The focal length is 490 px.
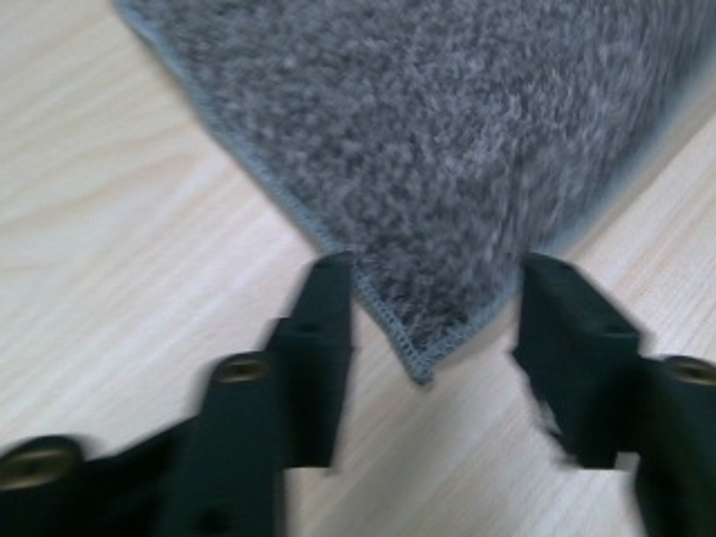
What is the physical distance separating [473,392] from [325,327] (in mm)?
76

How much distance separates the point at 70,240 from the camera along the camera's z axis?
0.161 m

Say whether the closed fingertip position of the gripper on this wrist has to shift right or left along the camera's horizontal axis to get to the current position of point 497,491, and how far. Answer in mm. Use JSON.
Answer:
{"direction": "right", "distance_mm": 18}

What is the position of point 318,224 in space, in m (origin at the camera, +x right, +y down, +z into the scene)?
(-0.012, -0.014, 0.158)

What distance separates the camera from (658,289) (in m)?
0.146

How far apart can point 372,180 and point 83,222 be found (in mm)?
94

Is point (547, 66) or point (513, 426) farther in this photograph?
point (547, 66)

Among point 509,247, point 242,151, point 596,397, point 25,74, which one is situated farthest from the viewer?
point 25,74

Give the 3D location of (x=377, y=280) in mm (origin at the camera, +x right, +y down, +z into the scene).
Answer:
(6, 4, 147)

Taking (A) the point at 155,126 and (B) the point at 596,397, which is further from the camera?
(A) the point at 155,126

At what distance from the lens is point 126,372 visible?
0.466ft

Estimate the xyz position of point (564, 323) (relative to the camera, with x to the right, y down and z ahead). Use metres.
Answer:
(0.033, 0.009, 0.076)

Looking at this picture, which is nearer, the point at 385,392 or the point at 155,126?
the point at 385,392

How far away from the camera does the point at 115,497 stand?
6.4cm

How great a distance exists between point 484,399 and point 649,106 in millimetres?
131

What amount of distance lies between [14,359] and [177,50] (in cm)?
12.4

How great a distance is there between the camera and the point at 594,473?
12.5 cm

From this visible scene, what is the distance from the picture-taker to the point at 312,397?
0.247 ft

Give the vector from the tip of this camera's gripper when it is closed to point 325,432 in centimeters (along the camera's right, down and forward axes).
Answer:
(-2.4, 1.8, -3.6)

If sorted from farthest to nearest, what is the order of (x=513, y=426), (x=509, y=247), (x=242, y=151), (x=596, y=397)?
1. (x=242, y=151)
2. (x=509, y=247)
3. (x=513, y=426)
4. (x=596, y=397)

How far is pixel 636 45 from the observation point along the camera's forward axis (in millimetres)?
184

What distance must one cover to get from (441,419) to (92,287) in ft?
0.366

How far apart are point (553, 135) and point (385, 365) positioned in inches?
4.00

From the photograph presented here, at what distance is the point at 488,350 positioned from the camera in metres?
0.141

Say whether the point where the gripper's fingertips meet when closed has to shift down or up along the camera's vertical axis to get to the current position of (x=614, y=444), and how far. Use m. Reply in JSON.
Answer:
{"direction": "down", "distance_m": 0.020}

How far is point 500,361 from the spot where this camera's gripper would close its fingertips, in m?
0.040

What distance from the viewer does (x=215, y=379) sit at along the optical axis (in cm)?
7.0
